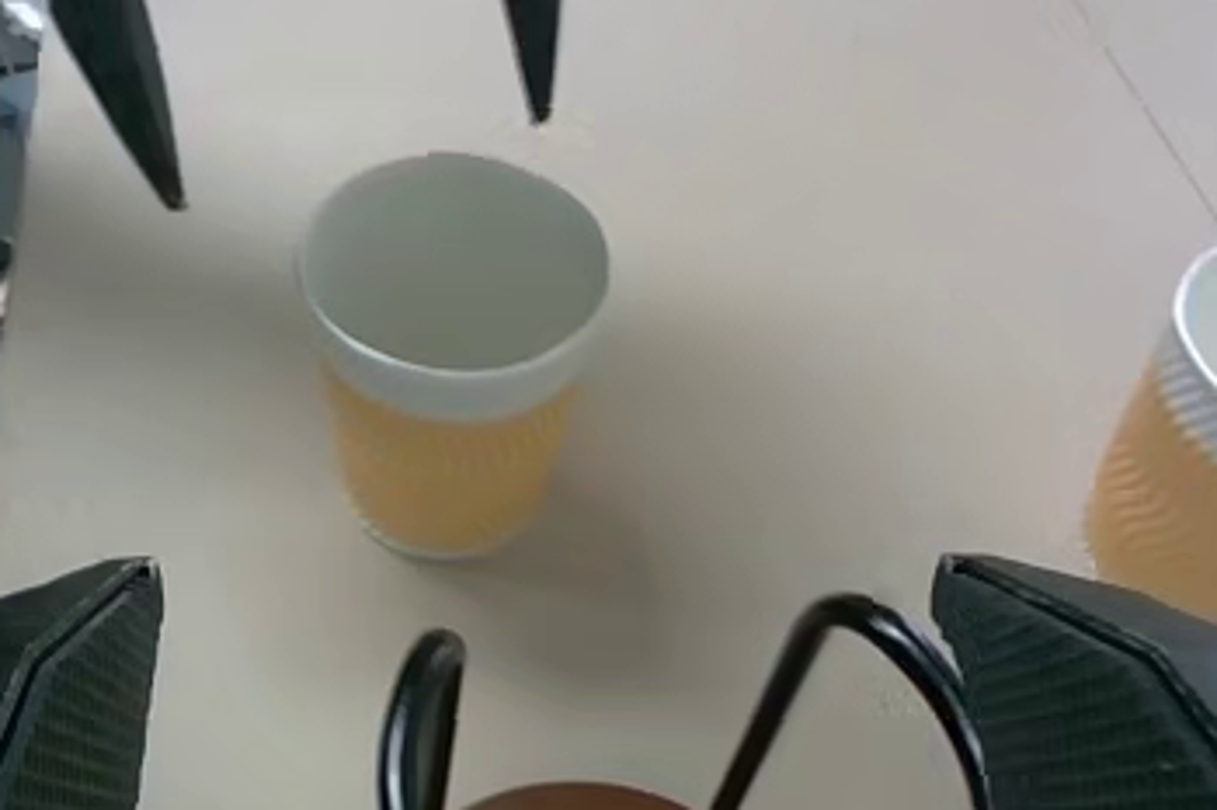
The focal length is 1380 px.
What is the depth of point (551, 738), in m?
0.333
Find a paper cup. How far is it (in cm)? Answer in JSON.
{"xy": [453, 269], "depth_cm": 34.0}
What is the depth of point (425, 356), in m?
0.346
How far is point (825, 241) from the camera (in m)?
0.443
